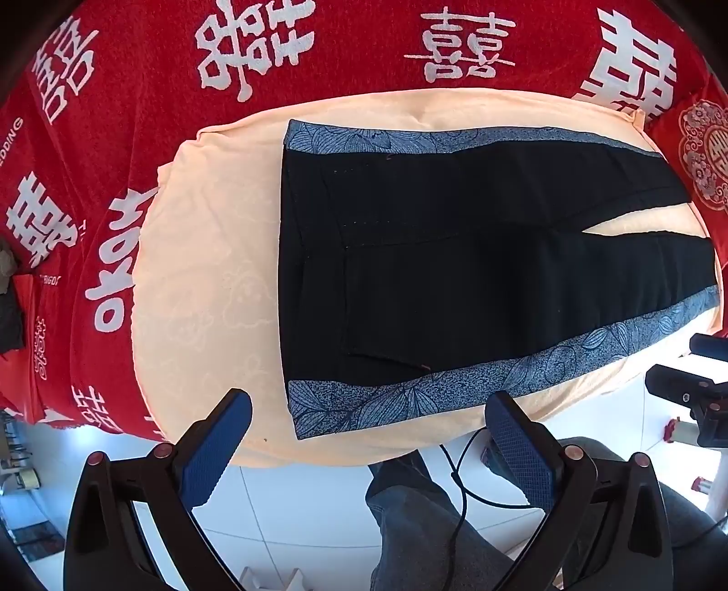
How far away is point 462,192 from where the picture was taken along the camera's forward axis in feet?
1.031

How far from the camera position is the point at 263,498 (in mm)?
751

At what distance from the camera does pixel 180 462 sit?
60 millimetres

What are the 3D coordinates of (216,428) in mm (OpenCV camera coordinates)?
(-51, 41, 80)

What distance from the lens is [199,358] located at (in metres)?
0.313

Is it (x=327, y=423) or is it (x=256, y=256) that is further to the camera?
(x=256, y=256)

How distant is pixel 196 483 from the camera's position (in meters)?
0.061

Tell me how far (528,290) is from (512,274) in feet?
0.081

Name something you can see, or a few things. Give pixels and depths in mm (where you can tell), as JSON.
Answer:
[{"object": "red cloth", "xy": [137, 113]}, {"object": "white tiled floor", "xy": [296, 500], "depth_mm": 744}, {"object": "cream towel", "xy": [214, 254], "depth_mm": 338}, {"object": "black cable", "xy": [460, 491]}]

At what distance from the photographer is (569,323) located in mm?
254

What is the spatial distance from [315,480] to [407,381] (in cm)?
70.3

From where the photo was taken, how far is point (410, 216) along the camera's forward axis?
12.09 inches

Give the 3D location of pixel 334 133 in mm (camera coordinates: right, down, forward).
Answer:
(-42, -241, 330)

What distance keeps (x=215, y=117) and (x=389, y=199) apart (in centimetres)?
36.9

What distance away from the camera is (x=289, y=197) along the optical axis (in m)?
0.300

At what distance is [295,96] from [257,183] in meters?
0.186

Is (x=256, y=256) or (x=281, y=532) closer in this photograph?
(x=256, y=256)

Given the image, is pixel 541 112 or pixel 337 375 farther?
pixel 541 112
